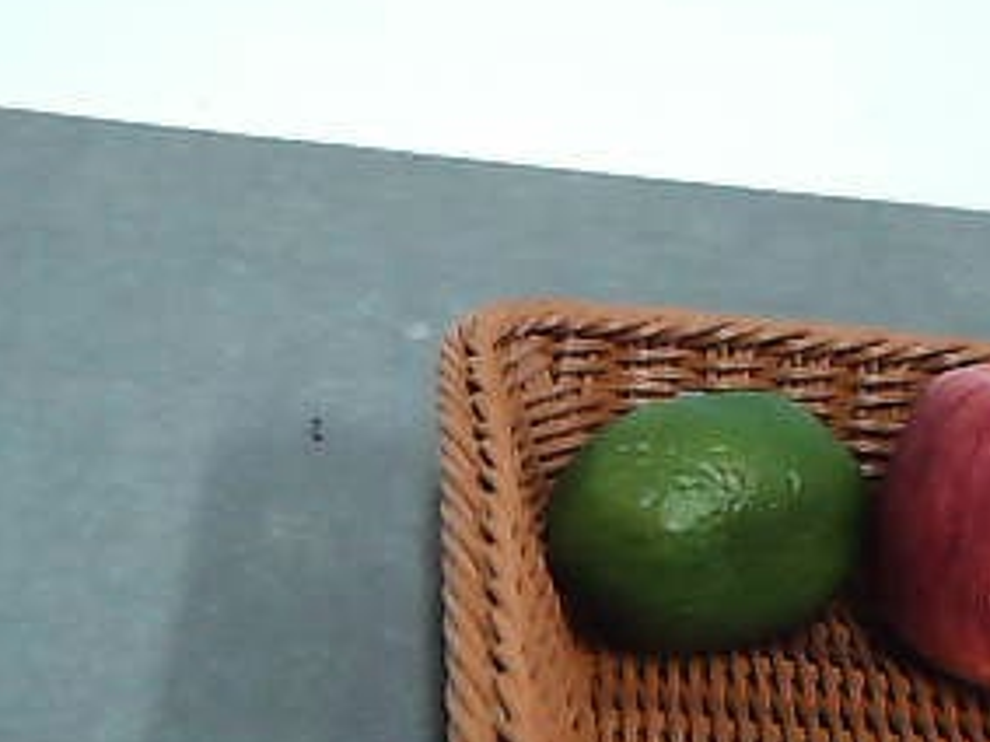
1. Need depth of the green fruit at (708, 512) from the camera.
33.9 cm
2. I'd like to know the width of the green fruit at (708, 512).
7.2 cm
